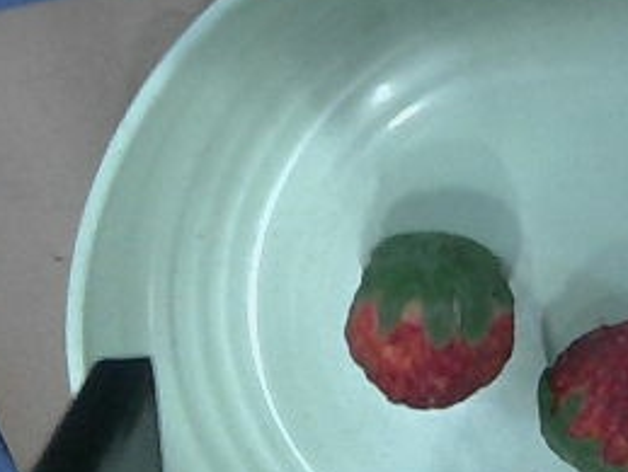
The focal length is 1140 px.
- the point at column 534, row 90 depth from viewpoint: 202 millimetres
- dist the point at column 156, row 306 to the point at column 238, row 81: 50 millimetres
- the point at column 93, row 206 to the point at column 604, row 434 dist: 100 millimetres
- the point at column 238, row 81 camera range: 197 millimetres
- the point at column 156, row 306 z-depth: 222 millimetres
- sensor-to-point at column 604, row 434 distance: 207 millimetres
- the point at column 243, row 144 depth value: 207 millimetres
